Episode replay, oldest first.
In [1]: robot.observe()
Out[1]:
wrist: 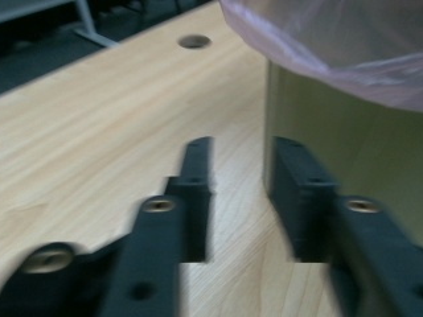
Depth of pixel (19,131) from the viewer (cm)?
Estimated at 29 cm.
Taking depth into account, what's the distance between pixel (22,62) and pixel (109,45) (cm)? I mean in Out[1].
About 49 cm.
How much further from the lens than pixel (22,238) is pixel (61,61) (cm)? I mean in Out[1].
Around 145 cm deeper.
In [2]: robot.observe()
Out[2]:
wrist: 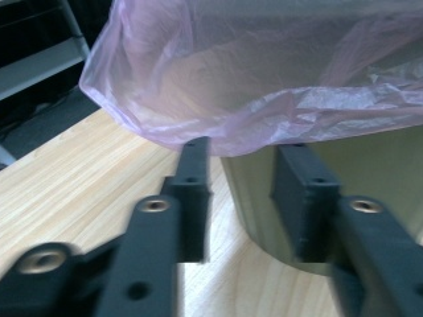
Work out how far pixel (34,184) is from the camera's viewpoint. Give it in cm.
Roughly 35 cm.
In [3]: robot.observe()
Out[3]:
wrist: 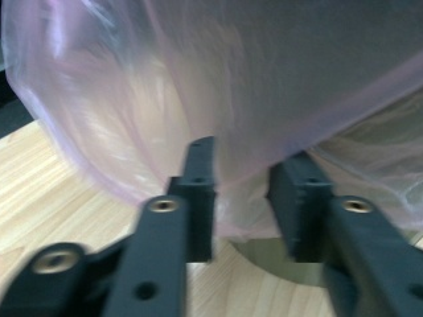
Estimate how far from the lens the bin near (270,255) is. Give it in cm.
The bin near (270,255) sits about 20 cm away.
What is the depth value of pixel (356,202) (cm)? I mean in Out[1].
It's roughly 7 cm from the lens.
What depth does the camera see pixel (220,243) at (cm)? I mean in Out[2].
Approximately 24 cm.
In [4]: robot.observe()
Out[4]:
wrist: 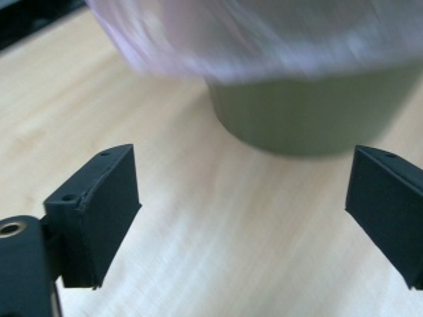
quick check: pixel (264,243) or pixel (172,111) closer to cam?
Pretty sure it's pixel (264,243).
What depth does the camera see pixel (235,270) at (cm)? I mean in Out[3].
It's roughly 21 cm from the lens.
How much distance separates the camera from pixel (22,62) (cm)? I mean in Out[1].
Roughly 165 cm.
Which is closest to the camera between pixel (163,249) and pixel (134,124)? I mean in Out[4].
Pixel (163,249), by the look of it.
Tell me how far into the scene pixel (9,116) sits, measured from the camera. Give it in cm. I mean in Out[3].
Approximately 165 cm.
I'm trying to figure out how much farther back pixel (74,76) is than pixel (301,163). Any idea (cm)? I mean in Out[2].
My estimate is 194 cm.
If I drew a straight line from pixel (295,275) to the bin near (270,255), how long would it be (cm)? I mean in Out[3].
Just about 2 cm.
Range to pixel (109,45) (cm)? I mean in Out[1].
Pixel (109,45) sits about 175 cm away.
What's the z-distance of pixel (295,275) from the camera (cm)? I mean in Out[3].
It's 19 cm away.
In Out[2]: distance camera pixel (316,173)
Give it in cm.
8 cm or so.
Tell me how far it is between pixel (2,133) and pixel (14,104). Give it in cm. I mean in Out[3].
It's about 30 cm.
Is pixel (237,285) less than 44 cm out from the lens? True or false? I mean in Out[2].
True.
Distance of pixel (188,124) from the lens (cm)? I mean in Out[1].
It's roughly 30 cm from the lens.
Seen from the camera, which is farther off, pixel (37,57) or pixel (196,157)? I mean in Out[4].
pixel (37,57)
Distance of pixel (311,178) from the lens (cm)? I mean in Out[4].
I'd estimate 20 cm.
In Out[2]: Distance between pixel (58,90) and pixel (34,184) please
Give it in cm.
Looks like 191 cm.
